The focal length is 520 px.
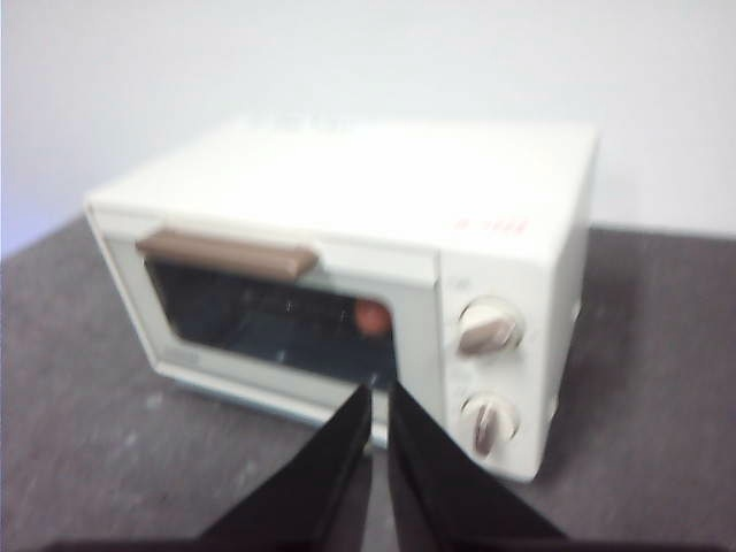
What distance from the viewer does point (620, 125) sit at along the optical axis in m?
0.620

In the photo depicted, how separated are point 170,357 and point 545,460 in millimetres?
340

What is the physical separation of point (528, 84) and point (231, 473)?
1.766ft

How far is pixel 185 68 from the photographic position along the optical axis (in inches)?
31.67

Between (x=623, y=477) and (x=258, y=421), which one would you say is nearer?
(x=623, y=477)

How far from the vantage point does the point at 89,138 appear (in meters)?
0.968

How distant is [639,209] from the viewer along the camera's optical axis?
2.188 ft

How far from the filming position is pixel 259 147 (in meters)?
0.468

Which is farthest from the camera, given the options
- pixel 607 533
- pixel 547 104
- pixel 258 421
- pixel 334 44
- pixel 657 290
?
pixel 334 44

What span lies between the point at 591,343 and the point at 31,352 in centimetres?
60.5

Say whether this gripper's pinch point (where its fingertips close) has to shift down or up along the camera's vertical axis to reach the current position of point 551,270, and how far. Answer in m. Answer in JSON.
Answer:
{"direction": "up", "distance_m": 0.031}

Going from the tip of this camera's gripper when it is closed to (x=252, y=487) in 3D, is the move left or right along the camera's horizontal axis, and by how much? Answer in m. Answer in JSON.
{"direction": "left", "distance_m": 0.099}

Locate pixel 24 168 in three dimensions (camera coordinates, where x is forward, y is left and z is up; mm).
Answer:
(1092, 739, 223)

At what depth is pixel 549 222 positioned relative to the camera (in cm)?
29.6

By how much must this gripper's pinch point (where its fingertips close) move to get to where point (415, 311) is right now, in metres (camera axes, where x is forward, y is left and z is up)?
(0.201, -0.023, 0.007)

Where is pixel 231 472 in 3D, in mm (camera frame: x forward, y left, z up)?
(423, 118, -161)

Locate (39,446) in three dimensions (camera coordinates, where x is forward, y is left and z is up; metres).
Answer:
(0.466, 0.303, -0.155)

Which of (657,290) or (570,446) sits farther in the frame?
(657,290)

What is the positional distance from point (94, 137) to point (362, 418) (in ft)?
3.421

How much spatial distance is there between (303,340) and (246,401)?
80 mm

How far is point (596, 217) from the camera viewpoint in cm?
69.4

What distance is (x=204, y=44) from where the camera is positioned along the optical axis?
0.769 m

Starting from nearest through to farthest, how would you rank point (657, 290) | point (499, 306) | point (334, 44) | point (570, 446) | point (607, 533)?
1. point (499, 306)
2. point (607, 533)
3. point (570, 446)
4. point (657, 290)
5. point (334, 44)

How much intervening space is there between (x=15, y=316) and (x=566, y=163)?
67.1 cm

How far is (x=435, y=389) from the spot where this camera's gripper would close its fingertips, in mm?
239

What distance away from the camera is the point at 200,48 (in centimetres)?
77.5

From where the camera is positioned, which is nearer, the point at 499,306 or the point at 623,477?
the point at 499,306
